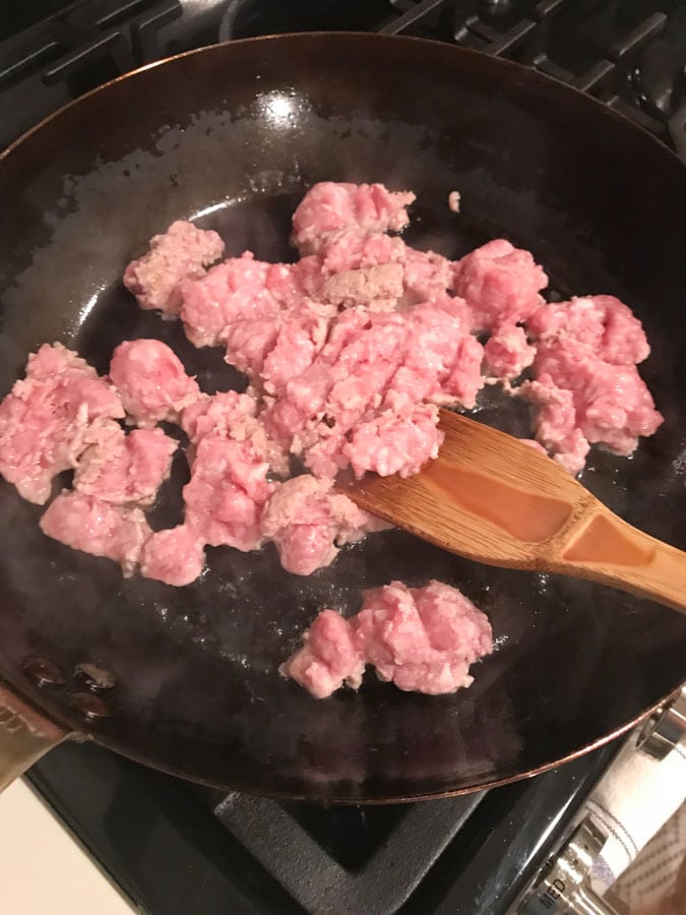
What's the camera's distance to the point at (35, 487)?
Answer:
approx. 45.8 centimeters
Who is nearer to the camera, the point at (334, 155) or the point at (369, 560)?
Answer:
the point at (369, 560)
distance from camera to the raw ground meat at (395, 642)?
Answer:
approx. 41.8 centimeters
What's the distance to the point at (472, 606) from the camera position?
Answer:
approx. 43.9 centimeters
distance from the point at (369, 560) to the point at (334, 155)?
Answer:
approx. 20.2 centimeters
